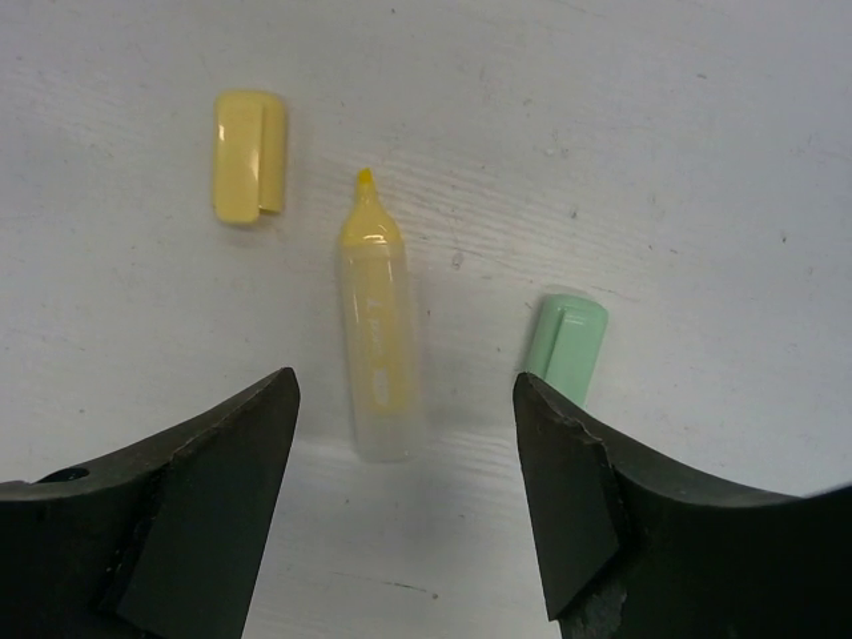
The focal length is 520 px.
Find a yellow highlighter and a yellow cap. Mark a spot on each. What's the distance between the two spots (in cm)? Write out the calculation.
Yellow highlighter: at (374, 272), depth ≈ 18.7 cm
Yellow cap: at (249, 116), depth ≈ 17.1 cm
Offset across the image ≈ 6.4 cm
Depth offset = 18.7 − 17.1 = 1.6 cm
Total distance = √(offset across the image² + depth offset²) = √(6.4² + 1.6²) = 6.6 cm
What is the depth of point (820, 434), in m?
0.206
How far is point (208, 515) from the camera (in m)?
0.092
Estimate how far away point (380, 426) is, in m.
0.199
